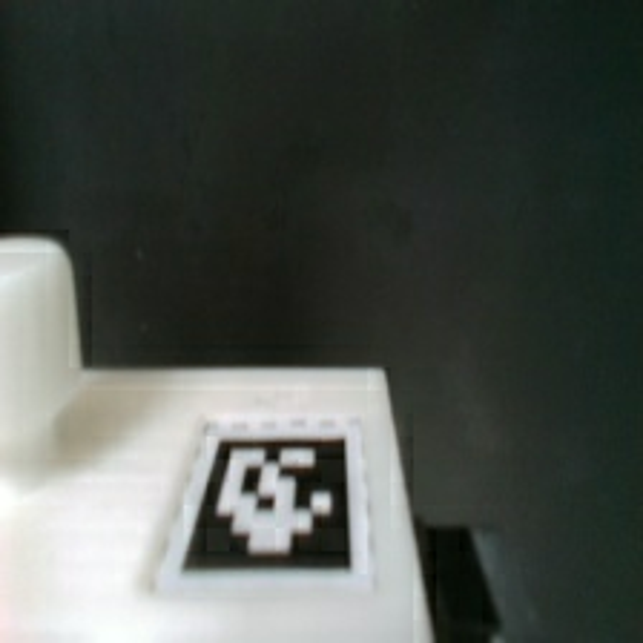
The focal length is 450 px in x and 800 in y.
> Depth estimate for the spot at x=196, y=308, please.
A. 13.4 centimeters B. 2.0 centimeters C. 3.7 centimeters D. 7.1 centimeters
A
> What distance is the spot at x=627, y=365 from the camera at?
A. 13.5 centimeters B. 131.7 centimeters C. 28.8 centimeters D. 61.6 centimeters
A
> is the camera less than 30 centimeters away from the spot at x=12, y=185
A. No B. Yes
B
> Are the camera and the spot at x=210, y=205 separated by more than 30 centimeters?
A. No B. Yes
A
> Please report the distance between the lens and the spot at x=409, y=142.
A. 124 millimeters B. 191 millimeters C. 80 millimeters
A
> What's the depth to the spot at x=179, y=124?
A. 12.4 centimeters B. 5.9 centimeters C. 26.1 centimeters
A
